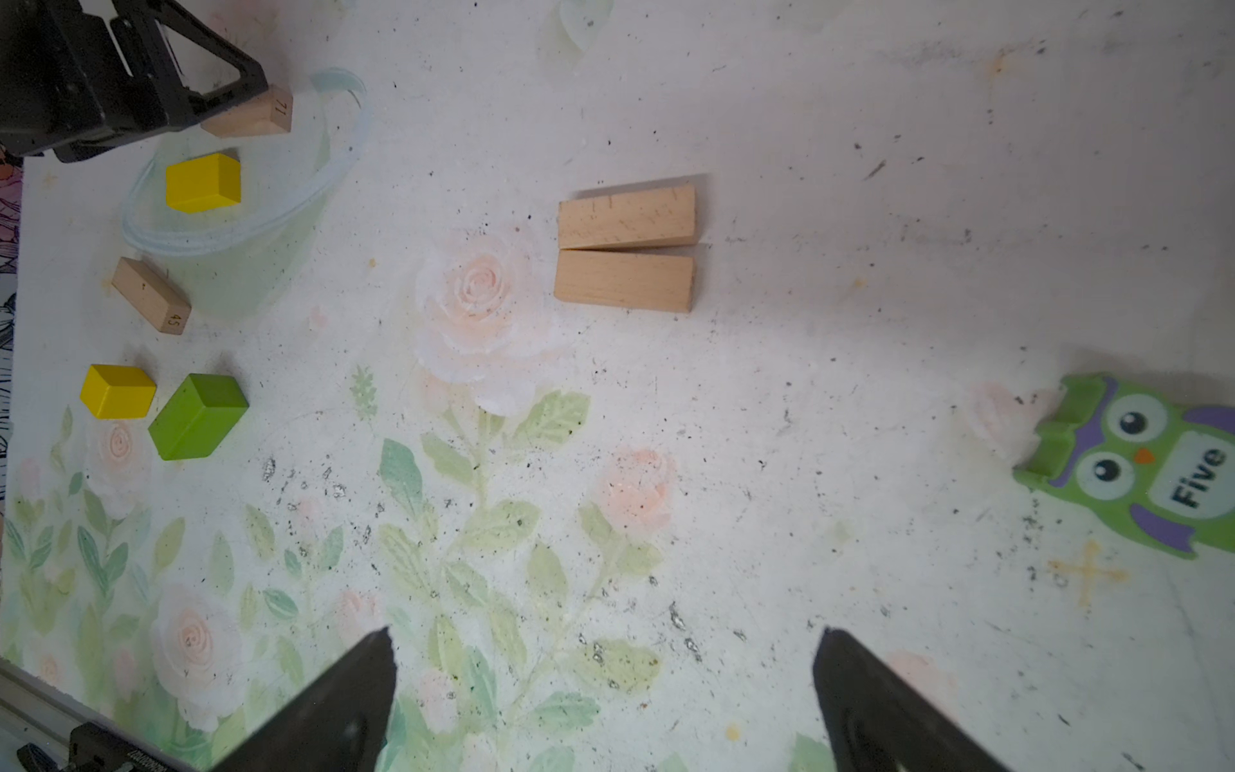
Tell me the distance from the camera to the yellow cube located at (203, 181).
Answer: Estimated at 32.5 centimetres.
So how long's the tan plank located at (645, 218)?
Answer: It comes to about 7.4 centimetres.
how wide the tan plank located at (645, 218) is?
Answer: Probably around 2.7 centimetres.
